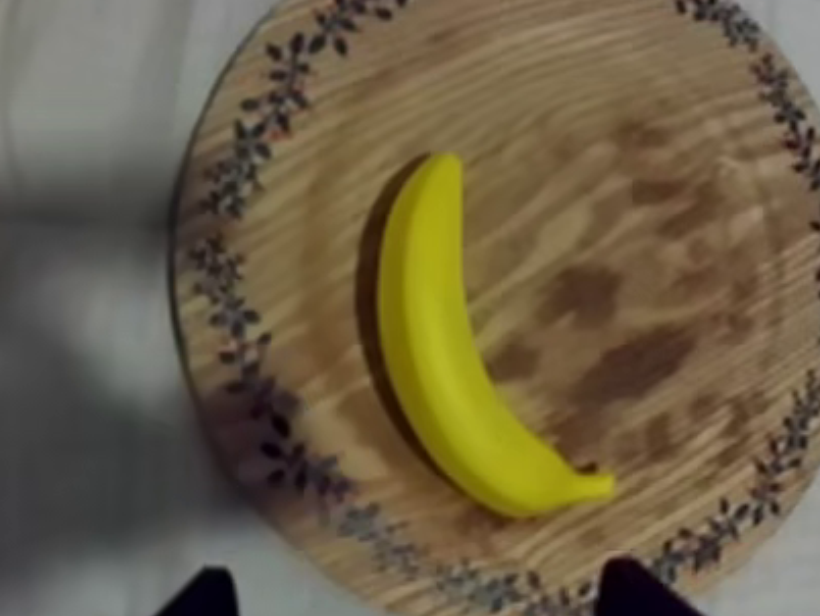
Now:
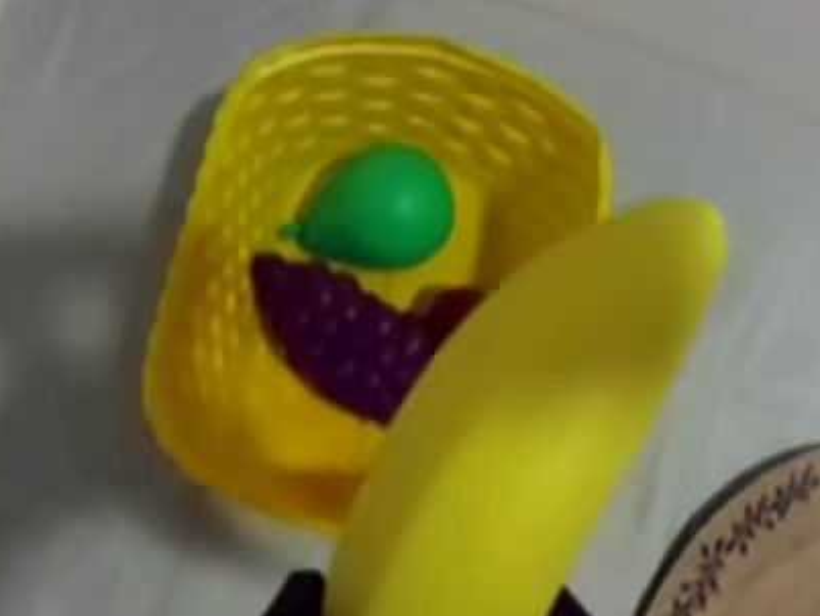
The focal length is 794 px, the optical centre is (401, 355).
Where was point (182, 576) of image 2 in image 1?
out of view
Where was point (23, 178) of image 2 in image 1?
out of view
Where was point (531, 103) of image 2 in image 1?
out of view
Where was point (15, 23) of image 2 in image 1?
out of view
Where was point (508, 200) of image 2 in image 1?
out of view
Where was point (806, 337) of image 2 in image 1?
out of view
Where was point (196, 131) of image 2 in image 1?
out of view
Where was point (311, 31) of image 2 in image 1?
out of view
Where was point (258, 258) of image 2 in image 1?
out of view
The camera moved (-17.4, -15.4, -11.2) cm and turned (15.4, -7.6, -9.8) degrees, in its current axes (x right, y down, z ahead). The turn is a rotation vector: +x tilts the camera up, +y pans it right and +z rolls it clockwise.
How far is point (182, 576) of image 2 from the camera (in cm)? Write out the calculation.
Same point in image 1: out of view, so can't triangulate
Depth ≈ 42.4 cm
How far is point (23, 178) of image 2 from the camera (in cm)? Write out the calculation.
Same point in image 1: out of view, so can't triangulate
Depth ≈ 46.0 cm
